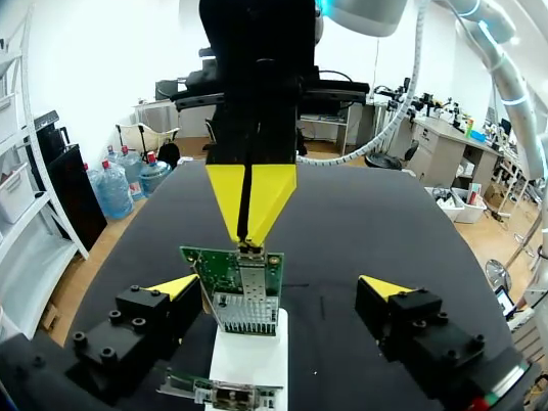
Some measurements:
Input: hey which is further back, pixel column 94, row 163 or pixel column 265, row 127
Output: pixel column 94, row 163
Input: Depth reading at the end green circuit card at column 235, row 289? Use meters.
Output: 0.14
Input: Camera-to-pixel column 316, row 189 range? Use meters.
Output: 0.47
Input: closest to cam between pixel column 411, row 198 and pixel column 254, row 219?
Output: pixel column 254, row 219
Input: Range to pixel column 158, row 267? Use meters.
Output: 0.28
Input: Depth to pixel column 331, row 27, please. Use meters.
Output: 1.93
